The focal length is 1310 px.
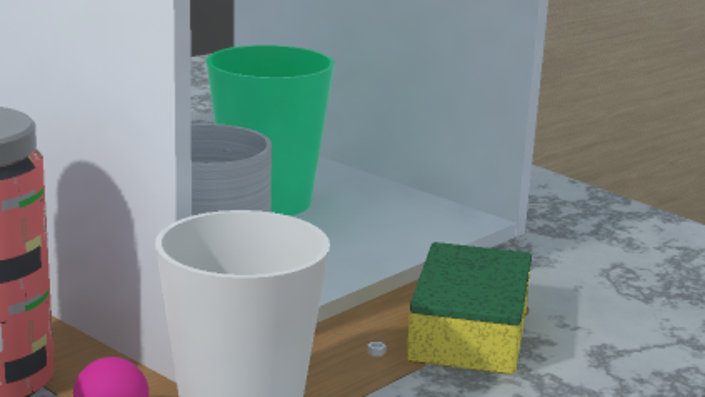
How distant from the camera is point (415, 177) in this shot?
101.7cm

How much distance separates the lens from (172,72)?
0.674 meters

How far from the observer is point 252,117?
2.999 ft

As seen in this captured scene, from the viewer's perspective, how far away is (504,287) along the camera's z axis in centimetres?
78.7

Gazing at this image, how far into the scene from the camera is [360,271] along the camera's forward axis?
34.18 inches

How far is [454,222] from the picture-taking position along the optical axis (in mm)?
957
